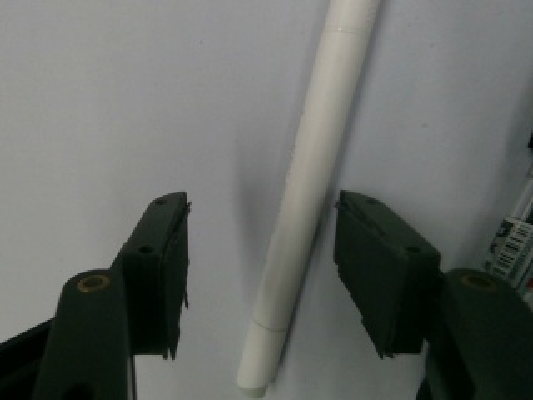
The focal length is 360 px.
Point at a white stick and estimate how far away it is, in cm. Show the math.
Location: (312, 184)
Edges: (286, 190), (323, 200)
Size in pixels = √((323 − 286)² + (200 − 190)²) = 38 px
Real size ≈ 1.2 cm
Distance from the camera = focal length × real size / size in pixels = 360 × 1.2 / 38 = 11.4 cm
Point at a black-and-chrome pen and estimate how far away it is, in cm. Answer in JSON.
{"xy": [527, 240], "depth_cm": 8.5}
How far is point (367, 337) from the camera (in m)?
0.115
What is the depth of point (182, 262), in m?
0.090
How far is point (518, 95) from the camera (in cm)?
9.0
